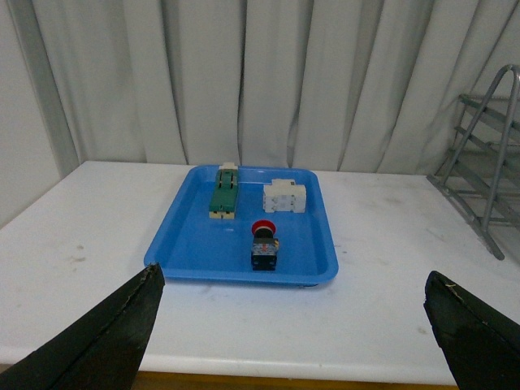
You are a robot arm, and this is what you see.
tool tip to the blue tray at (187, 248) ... 42.1 centimeters
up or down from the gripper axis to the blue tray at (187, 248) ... down
